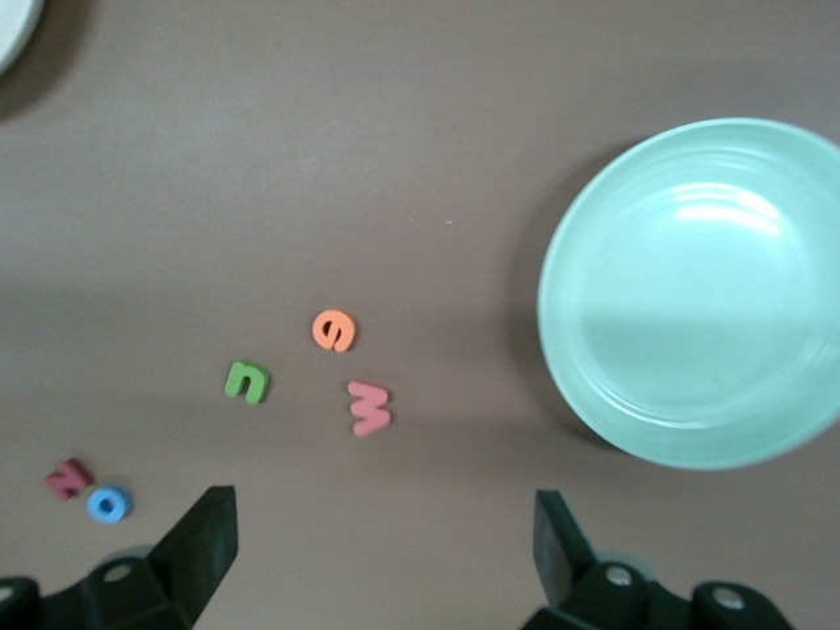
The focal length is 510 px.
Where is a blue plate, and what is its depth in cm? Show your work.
Pixel: (689, 301)
Opposite edges: (689, 125), (689, 467)
Size in pixels = 467 − 125 = 342 px
Physical size ≈ 19.7 cm
Distance from the camera = focal length × physical size / size in pixels = 510 × 19.7 / 342 = 29.4 cm
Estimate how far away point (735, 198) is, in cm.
29.1
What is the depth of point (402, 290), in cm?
31.6
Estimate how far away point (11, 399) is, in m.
0.340
